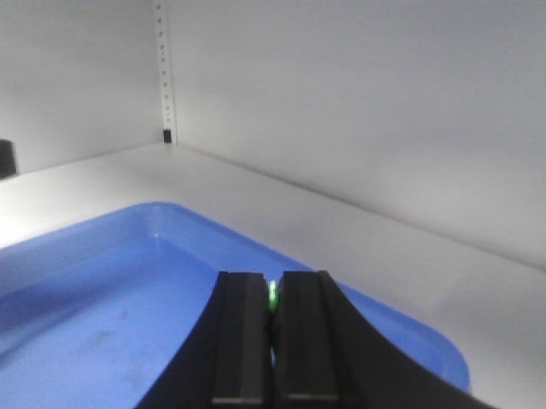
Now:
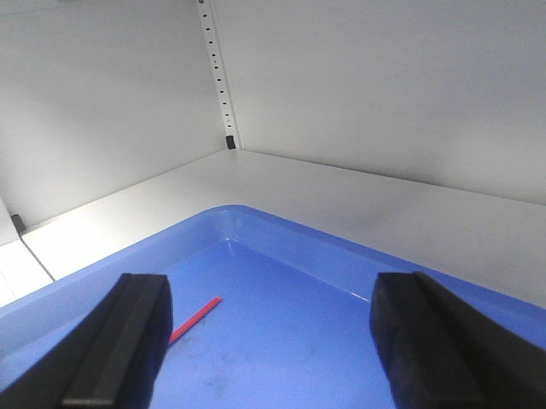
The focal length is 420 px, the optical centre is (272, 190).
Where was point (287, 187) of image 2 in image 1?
[220, 189]
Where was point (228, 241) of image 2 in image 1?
[157, 238]
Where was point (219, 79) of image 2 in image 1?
[164, 71]
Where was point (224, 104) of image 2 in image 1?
[166, 97]
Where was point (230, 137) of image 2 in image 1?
[168, 131]
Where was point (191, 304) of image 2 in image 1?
[113, 298]
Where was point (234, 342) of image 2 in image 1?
[154, 338]
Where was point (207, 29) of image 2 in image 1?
[159, 20]
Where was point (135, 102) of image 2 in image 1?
[71, 81]
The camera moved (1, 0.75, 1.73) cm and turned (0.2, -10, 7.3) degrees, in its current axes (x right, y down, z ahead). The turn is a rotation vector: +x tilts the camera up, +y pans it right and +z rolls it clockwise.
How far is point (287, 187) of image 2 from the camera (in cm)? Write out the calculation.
In image 1: (220, 189)
Lens distortion: small
With the camera's turn undone = (220, 189) rotated by (-0.2, 10, -7.3) degrees = (294, 192)
Disparity in x = 294 − 287 = 7 px, too small to triangulate
Estimated depth ≈ 52.7 cm
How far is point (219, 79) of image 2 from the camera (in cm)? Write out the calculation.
In image 1: (164, 71)
Lens distortion: small
With the camera's turn undone = (164, 71) rotated by (-0.2, 10, -7.3) degrees = (226, 86)
Disparity in x = 226 − 219 = 7 px, too small to triangulate
Estimated depth ≈ 68.5 cm
